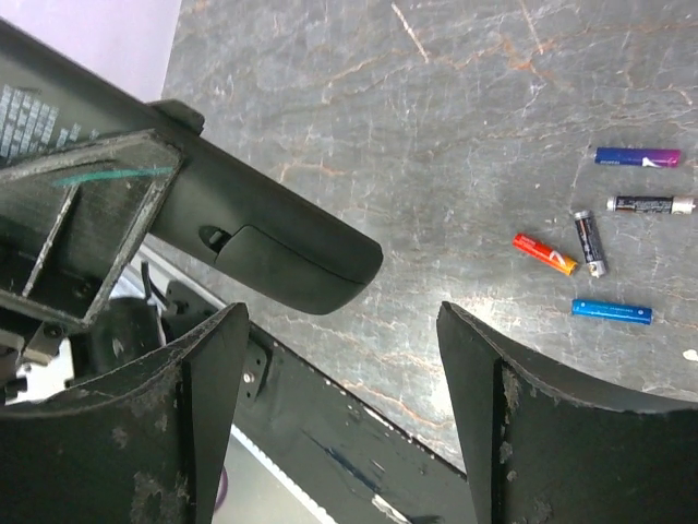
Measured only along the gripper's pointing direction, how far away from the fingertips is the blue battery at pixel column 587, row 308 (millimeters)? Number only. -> 65
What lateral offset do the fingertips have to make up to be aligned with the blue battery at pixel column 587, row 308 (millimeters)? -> right: 155
